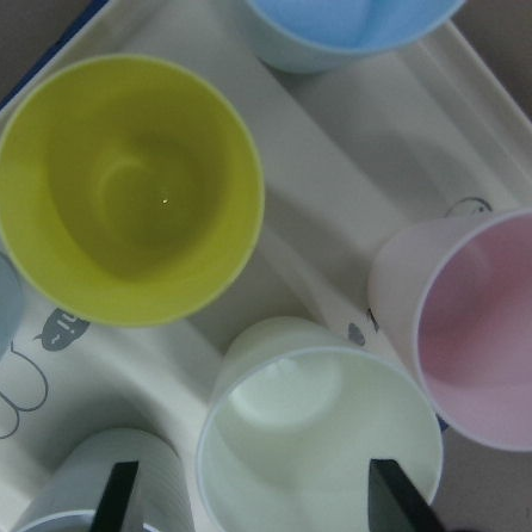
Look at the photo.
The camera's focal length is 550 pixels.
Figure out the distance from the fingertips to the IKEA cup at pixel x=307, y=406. 9.4 centimeters
